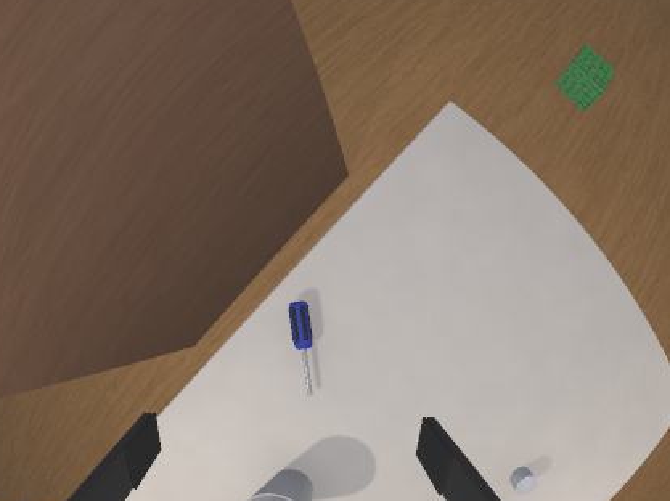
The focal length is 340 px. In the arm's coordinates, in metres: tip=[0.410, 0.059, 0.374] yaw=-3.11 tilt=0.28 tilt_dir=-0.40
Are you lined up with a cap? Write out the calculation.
Cap: at (522, 480)
Where the gripper would land: (348, 341)
Offset right in the image: about 0.242 m
Offset up in the image: about -0.176 m
Image right, in the arm's axes = (cos(yaw), sin(yaw)) = (cos(-3.11), sin(-3.11)) = (-1.000, -0.032)
Image up, in the arm's axes = (-sin(yaw), cos(yaw)) = (0.032, -1.000)
Move = offset right * image right + offset up * image up = 0.242 * (-1.000, -0.032) + (-0.176) * (0.032, -1.000) = (-0.248, 0.168) m
New position = tip + move = (0.410, 0.059) + (-0.248, 0.168) = (0.162, 0.227) m
Length of the move = sqrt((-0.248)^2 + 0.168^2) = 0.300 m
Lined up (within 0.02 m)? 0.300 >= 0.02, so no
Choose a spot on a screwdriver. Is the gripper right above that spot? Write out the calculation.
Screwdriver: at (301, 334)
Where the gripper would land: (348, 341)
Offset right in the image: about -0.054 m
Offset up in the image: about 0.009 m
Image right, in the arm's axes = (cos(yaw), sin(yaw)) = (cos(-3.11), sin(-3.11)) = (-1.000, -0.032)
Image up, in the arm's axes = (-sin(yaw), cos(yaw)) = (0.032, -1.000)
Move = offset right * image right + offset up * image up = -0.054 * (-1.000, -0.032) + 0.009 * (0.032, -1.000) = (0.054, -0.007) m
New position = tip + move = (0.410, 0.059) + (0.054, -0.007) = (0.464, 0.052) m
Length of the move = sqrt(0.054^2 + (-0.007)^2) = 0.054 m
Lined up (within 0.02 m)? 0.054 >= 0.02, so no
